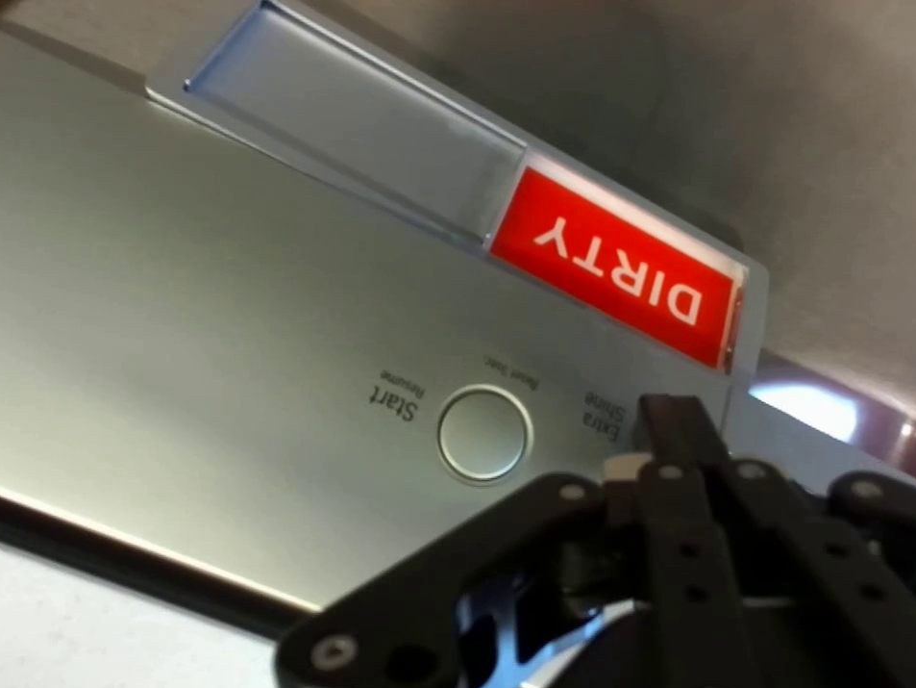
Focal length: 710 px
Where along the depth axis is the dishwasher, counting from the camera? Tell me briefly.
From where the picture was taken, the dishwasher is about 6.1 inches away.
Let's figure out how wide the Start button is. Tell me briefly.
Width-wise, the Start button comes in at 0.8 inches.
